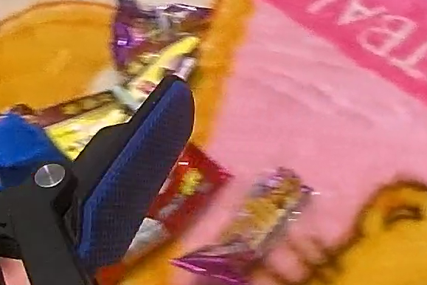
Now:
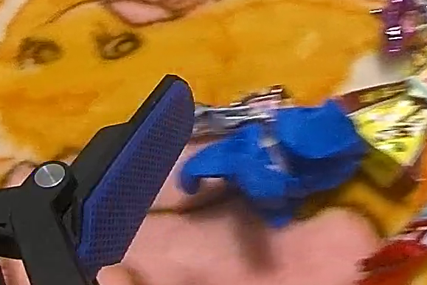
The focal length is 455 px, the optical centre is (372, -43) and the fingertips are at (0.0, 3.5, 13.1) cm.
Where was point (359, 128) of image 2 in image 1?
[55, 138]
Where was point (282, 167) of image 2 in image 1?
out of view
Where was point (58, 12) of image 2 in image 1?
out of view
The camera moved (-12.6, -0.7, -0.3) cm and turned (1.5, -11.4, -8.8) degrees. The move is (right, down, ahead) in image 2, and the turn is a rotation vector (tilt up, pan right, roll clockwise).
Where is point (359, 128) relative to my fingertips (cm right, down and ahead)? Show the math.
Same point in image 1: (55, 138)
Lens distortion: too large to triangulate
Depth by eye ≈ 19.4 cm
Right of the camera ≈ -0.6 cm
Down from the camera ≈ 7.7 cm
Offset = (right, down, depth) - fingertips = (-0.6, 7.7, 19.4) - (0.0, 3.5, 13.1) = (-0.6, 4.2, 6.3) cm
If I closed now, would that point be between the fingertips? no
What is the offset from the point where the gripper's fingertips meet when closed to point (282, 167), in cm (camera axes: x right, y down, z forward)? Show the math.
Same point in image 1: out of view, so can't triangulate
Depth by eye ≈ 16.6 cm
Right of the camera ≈ -3.6 cm
Down from the camera ≈ 8.4 cm
Offset = (right, down, depth) - fingertips = (-3.6, 8.4, 16.6) - (0.0, 3.5, 13.1) = (-3.6, 4.9, 3.5) cm
If I closed now, would that point be between the fingertips? no
